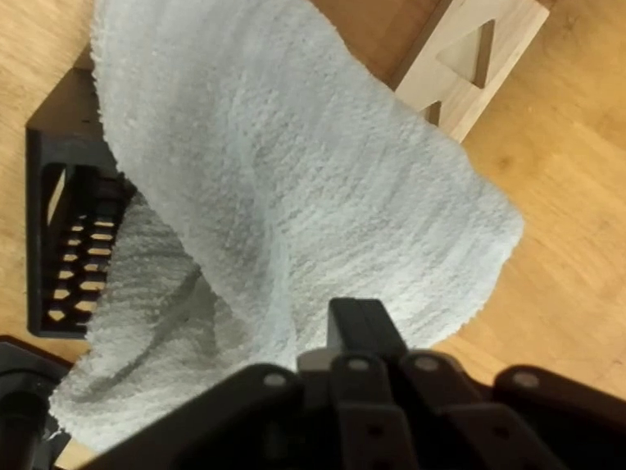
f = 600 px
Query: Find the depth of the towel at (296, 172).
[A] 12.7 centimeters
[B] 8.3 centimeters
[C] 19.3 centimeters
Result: C
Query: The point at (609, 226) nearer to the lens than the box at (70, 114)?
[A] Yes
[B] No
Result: B
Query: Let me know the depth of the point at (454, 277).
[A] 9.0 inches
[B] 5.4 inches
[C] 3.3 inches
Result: A
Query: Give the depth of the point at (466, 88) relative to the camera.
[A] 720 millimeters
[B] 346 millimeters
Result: B
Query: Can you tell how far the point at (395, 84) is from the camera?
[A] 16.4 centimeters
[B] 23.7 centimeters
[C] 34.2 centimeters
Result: C
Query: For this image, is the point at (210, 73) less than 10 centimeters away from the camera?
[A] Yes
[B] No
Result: B
